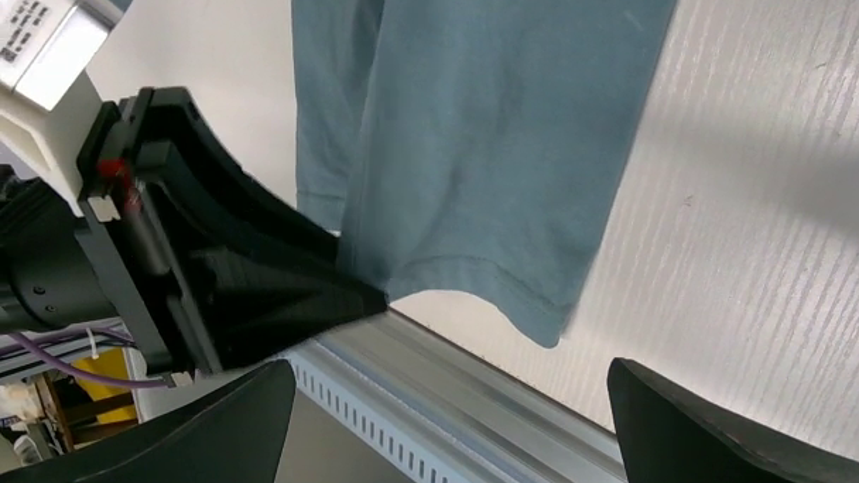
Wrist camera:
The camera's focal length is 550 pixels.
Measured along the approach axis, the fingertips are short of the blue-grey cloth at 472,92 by 16.0 centimeters.
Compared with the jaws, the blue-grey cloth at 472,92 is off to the right.
